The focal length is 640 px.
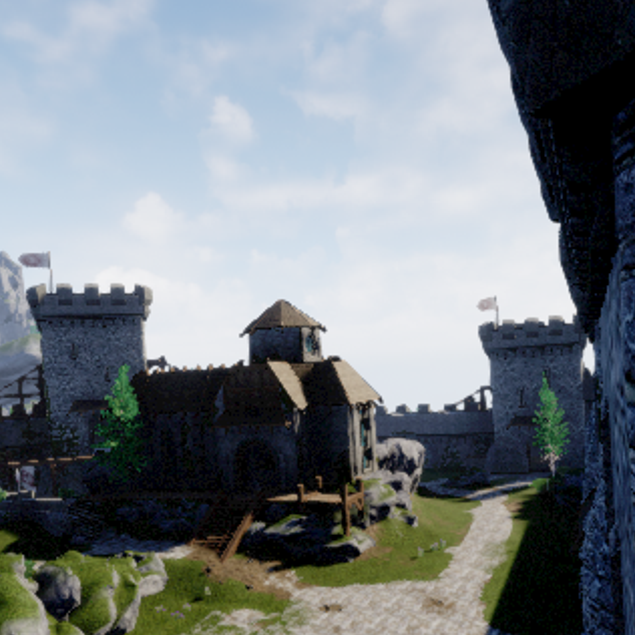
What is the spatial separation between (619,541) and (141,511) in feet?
135

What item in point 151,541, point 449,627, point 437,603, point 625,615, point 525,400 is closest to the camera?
point 625,615

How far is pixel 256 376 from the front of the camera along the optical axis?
45.3 meters

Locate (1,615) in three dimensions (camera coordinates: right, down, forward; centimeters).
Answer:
(-1229, 1178, 2444)

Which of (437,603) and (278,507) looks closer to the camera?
(437,603)

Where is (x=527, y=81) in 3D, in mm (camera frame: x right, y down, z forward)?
(1373, -1486, 4324)

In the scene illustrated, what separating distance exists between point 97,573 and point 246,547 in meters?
9.34

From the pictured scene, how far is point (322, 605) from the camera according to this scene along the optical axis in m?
31.8

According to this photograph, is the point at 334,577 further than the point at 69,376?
No

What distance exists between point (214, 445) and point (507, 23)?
4756 centimetres

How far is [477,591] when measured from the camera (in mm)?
32168

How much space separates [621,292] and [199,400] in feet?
157

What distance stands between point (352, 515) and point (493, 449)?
35.1m

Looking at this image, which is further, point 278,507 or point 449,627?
point 278,507

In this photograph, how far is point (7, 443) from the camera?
65594 mm

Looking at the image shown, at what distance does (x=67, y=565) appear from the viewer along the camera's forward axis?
110 ft

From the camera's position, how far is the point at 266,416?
4420 cm

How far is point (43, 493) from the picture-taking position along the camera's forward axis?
63.5 m

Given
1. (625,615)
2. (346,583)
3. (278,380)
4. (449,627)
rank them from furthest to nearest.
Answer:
(278,380), (346,583), (449,627), (625,615)

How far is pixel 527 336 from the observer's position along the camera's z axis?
7095 cm

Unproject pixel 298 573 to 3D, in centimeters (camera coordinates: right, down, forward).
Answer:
(-108, 1528, 3633)

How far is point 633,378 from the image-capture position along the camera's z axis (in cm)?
419

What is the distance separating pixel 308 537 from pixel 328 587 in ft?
14.8
